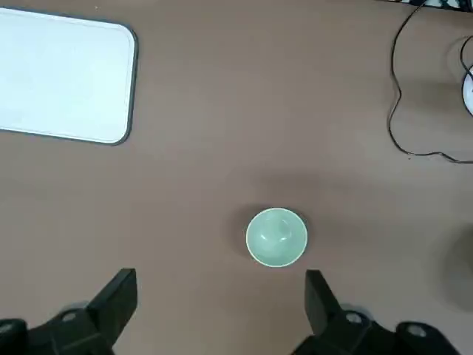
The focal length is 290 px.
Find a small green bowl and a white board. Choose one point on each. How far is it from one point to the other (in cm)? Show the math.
Small green bowl: at (276, 232), depth ≈ 59.9 cm
White board: at (68, 68), depth ≈ 58.2 cm
Gap in the image plane ≈ 54.6 cm
Depth gap = 59.9 − 58.2 = 1.7 cm
Distance = √(gap in the image plane² + depth gap²) = √(54.6² + 1.7²) = 54.6 cm
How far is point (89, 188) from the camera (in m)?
0.614
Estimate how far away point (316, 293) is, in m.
0.116
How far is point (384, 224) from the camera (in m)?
0.610
